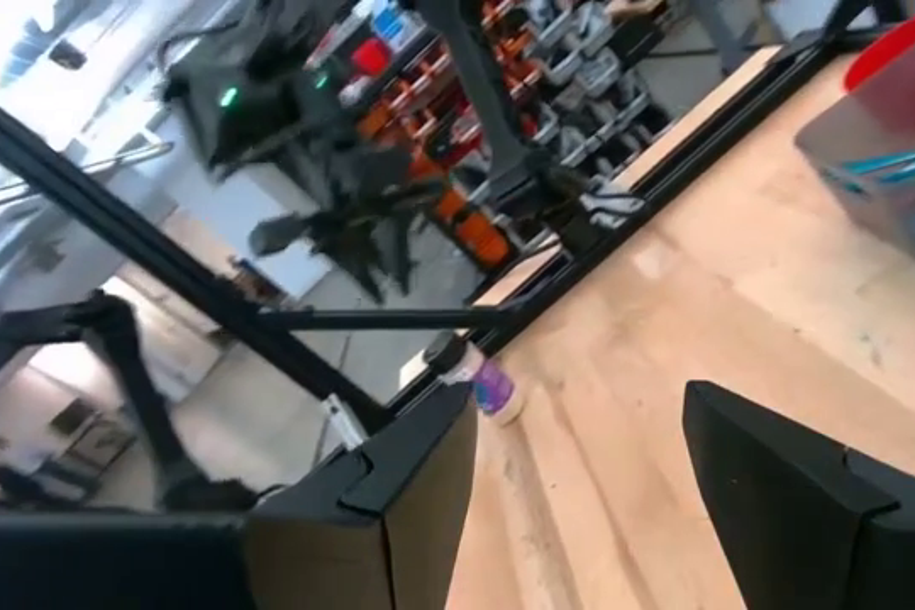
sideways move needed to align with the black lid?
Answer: Left 3.6in.
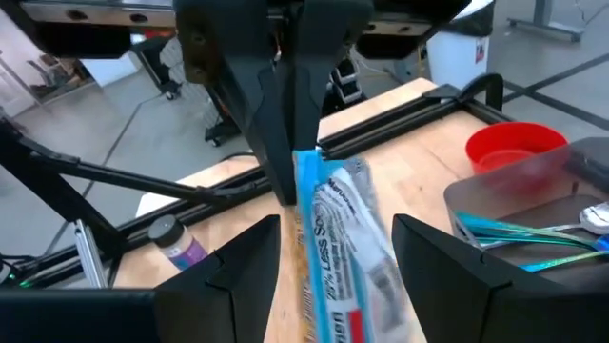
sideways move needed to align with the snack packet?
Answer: Right 0.3in.
